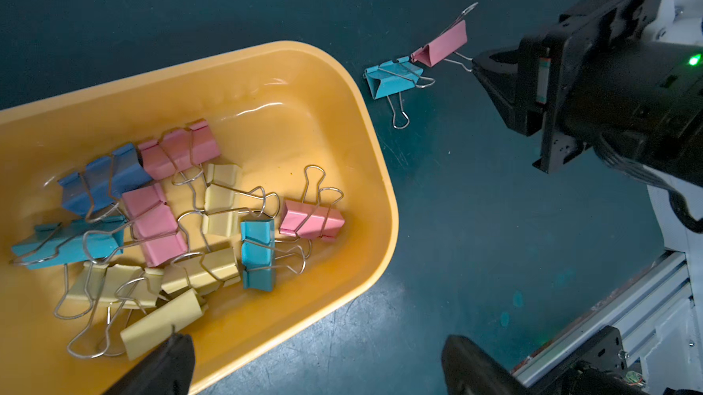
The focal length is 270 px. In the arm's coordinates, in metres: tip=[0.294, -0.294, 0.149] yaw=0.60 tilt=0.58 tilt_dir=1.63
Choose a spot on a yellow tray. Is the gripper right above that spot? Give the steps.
Yellow tray: at (276, 96)
Spot straight below the gripper: (271, 274)
Gap right in the picture ~ 0.005 m
Gap up in the picture ~ 0.132 m
Picture right, in the arm's axes = (cos(yaw), sin(yaw)) = (cos(0.60), sin(0.60)) = (0.825, 0.565)
Picture up, in the arm's axes = (-sin(yaw), cos(yaw)) = (-0.565, 0.825)
Move = gap right * picture right + gap up * picture up = 0.005 * (0.825, 0.565) + 0.132 * (-0.565, 0.825) = (-0.070, 0.112) m
Target = tip + move = (0.294, -0.294) + (-0.070, 0.112) = (0.224, -0.182) m
Distance to move = sqrt((-0.070)**2 + 0.112**2) = 0.132 m
Lined up (within 0.02 m)? 0.132 >= 0.02, so no
